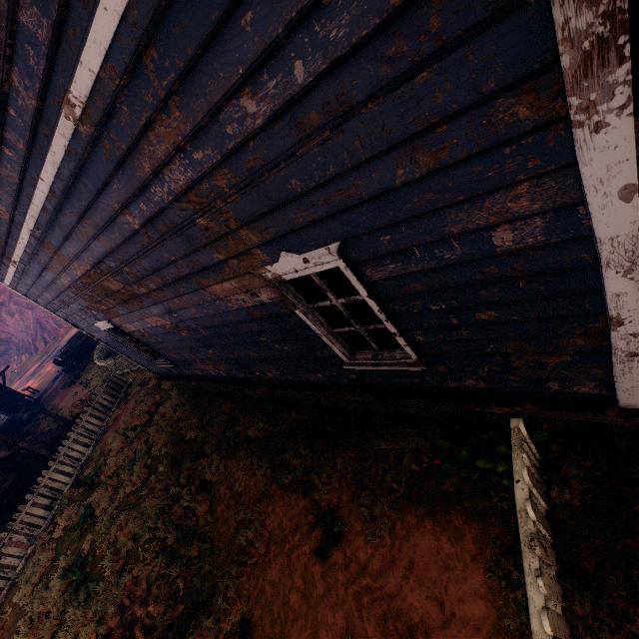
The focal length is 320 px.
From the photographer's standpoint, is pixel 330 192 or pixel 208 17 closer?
pixel 208 17

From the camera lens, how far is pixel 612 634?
2625mm

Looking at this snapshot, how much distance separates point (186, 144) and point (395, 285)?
1.76m

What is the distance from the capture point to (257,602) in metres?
4.88

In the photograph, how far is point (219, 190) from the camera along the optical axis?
2359mm

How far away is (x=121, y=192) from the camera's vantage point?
280 cm

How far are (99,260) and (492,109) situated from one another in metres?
4.55

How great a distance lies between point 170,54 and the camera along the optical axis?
1.67 m

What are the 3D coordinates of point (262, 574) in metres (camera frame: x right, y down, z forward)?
(-0.91, 4.06, 5.09)

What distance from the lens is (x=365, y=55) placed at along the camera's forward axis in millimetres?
1380

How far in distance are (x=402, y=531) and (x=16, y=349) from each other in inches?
2446

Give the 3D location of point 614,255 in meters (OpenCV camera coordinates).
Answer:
(1.52, -0.33, 1.65)

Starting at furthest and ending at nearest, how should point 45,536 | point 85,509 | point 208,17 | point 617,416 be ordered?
point 45,536 → point 85,509 → point 617,416 → point 208,17

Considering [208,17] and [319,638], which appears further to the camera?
[319,638]

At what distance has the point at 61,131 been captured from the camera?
2.44m

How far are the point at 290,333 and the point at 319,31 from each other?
2.88 m

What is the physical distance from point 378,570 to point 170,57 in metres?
5.31

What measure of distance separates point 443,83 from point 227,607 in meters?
7.10

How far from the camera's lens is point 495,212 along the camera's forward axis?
1.71 meters

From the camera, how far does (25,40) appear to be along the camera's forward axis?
76.0 inches

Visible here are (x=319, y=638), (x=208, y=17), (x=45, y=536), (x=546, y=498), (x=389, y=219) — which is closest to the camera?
(x=208, y=17)

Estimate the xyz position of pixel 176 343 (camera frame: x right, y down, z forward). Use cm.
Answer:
(-269, 46, 600)

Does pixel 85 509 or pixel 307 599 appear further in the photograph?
pixel 85 509
